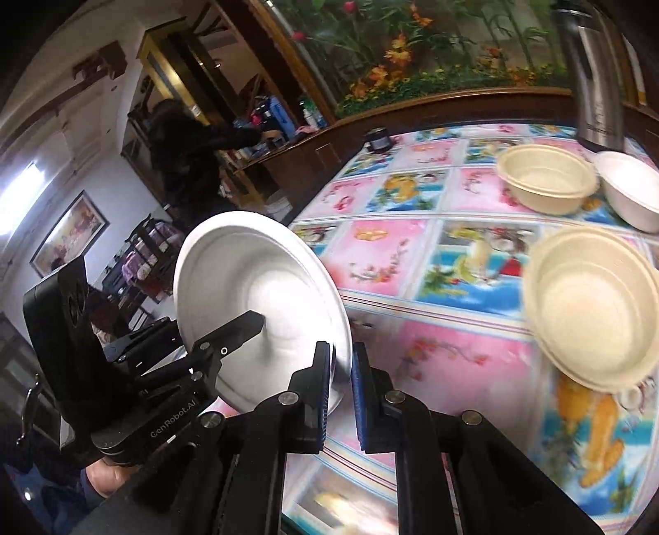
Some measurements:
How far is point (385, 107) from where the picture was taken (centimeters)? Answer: Around 109.8 centimeters.
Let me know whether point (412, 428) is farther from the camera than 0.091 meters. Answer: No.
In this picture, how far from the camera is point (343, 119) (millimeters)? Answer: It's 1287 millimeters away.
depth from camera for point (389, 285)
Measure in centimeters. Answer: 27.4 centimeters, roughly.
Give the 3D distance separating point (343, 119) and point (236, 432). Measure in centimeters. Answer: It's about 159.6 centimeters.
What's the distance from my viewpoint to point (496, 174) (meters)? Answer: About 0.313 meters from the camera.
